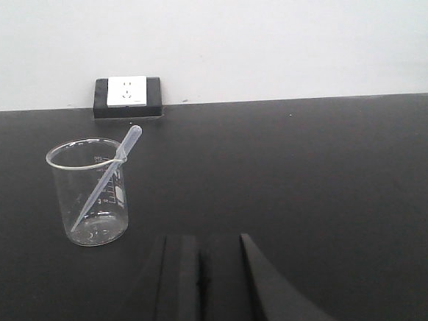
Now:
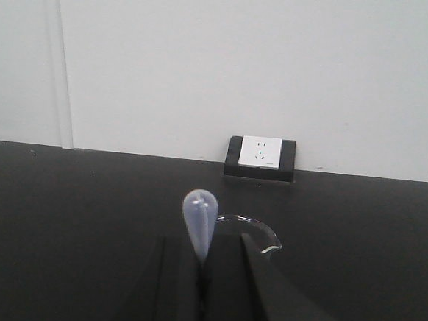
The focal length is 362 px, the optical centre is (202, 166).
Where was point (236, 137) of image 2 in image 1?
[101, 80]
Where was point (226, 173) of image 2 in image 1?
[96, 116]
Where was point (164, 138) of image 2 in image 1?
[24, 90]
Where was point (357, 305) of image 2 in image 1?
[211, 198]
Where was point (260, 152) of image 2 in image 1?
[127, 92]
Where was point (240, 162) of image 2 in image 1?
[109, 103]
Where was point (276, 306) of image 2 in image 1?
on the gripper
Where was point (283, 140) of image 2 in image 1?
[147, 78]
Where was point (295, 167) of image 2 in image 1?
[163, 102]
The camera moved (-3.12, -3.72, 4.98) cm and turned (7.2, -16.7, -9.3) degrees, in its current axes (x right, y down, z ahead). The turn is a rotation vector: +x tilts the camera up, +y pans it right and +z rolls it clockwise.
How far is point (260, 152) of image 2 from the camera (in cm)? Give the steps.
Same point in image 1: (127, 92)
Lens distortion: small
With the camera's turn undone = (127, 92) rotated by (-7.2, 16.7, 9.3) degrees = (243, 137)
Parallax in x = 243 - 260 = -17 px
Pixels from centre = 243 - 202 = 41 px
Depth = (focal length · move right - pixels from centre · move ahead) / parallax = (362 · (-3.12) - 41 · 4.98) / (-17) = (-1129.44 - 204.18) / (-17) = -1333.62 / (-17) = 78.4 cm
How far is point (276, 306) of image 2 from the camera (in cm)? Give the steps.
Same point in image 1: it moves with the camera, so can't triangulate
Depth ≈ 8.1 cm
